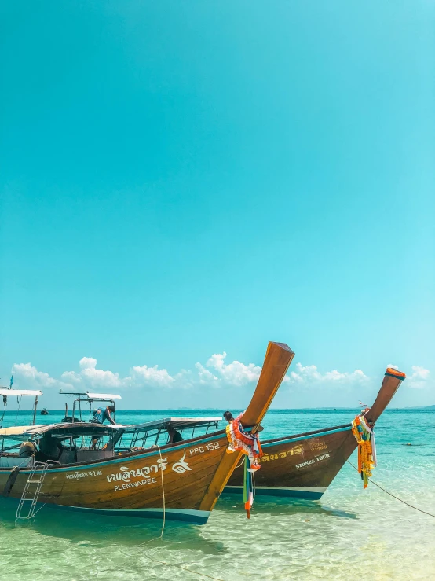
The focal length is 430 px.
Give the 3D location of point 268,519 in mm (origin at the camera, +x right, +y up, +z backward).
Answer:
(1260, -5685, -10625)

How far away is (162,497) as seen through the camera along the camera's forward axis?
365 inches

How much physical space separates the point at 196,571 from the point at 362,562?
2994 millimetres

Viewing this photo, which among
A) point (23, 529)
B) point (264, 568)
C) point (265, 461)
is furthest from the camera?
point (265, 461)

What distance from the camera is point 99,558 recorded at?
8.04 meters

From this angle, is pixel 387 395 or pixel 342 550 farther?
pixel 387 395

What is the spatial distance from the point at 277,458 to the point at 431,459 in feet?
48.2

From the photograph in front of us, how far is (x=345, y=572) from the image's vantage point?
7.24 metres

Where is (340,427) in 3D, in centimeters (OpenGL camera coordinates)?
(343, -381, -1191)

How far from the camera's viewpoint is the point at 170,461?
351 inches

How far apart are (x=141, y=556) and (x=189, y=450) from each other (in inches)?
81.2

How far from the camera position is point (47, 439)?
41.5ft

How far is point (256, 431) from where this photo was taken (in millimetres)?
8070

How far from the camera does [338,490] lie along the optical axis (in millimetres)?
14672

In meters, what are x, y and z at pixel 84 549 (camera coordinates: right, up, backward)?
(-2.67, -5.18, -8.57)

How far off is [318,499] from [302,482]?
88cm

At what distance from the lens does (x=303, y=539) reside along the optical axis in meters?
8.98

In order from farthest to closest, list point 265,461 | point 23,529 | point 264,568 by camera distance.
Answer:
point 265,461, point 23,529, point 264,568

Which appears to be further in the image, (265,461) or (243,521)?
(265,461)

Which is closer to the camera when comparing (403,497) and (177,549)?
(177,549)

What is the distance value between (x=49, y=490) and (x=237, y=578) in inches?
236

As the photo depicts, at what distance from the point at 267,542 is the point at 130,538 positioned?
2.87 meters

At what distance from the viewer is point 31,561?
26.3ft
